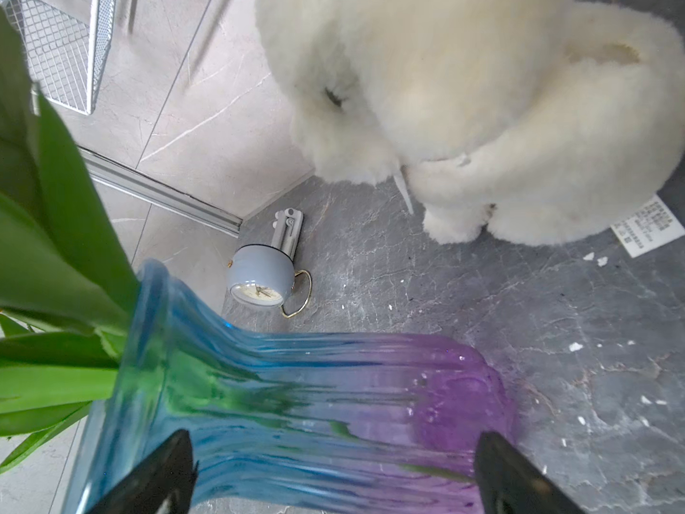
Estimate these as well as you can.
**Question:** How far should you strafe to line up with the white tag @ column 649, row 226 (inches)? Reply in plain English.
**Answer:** The lateral shift required before the jaws line up with the white tag @ column 649, row 226 is 7 inches right.

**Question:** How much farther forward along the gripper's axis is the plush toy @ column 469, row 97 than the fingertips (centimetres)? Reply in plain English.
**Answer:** The approach-axis offset between the TCP and the plush toy @ column 469, row 97 is 5 centimetres.

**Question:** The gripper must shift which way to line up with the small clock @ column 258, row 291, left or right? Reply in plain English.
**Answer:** The lateral correction needed for the small clock @ column 258, row 291 is to the left.

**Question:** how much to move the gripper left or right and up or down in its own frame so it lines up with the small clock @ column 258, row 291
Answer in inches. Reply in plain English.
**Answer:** The alignment correction needed for the small clock @ column 258, row 291 in the gripper's frame is 4 inches left and 5 inches down.

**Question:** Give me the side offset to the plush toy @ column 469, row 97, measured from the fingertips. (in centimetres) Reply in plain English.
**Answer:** Measured sideways from the fingers, the position of the plush toy @ column 469, row 97 is 4 centimetres right.

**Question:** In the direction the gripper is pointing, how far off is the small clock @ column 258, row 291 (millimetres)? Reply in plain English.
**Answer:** The forward offset of the small clock @ column 258, row 291 from the gripper's fingertips along the gripper's pointing direction is 297 millimetres.

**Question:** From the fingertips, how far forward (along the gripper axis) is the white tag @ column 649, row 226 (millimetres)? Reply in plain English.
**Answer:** In the pointing direction, the distance still to close between the jaws and the white tag @ column 649, row 226 is 111 millimetres.

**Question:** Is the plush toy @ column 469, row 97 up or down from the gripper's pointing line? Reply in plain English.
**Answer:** In the gripper frame, the vertical direction toward the plush toy @ column 469, row 97 is up.

